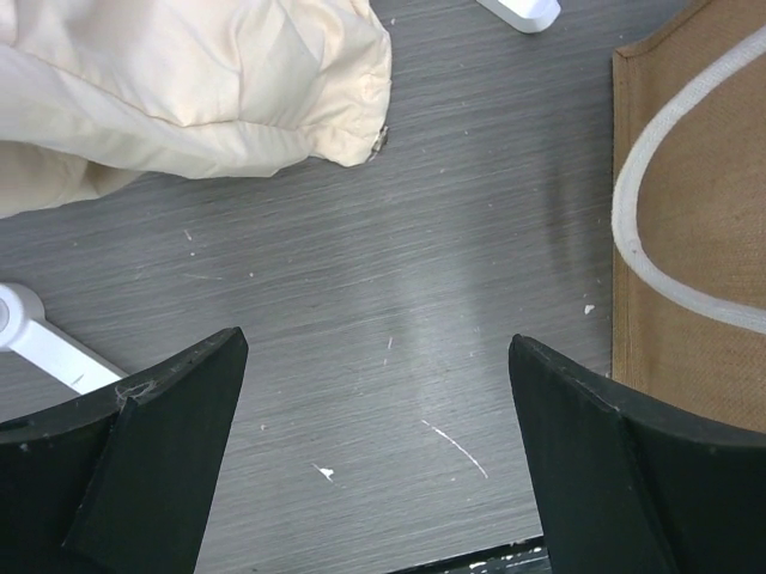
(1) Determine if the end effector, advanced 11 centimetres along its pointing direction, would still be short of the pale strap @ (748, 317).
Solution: Nope
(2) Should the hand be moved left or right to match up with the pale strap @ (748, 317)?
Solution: Right
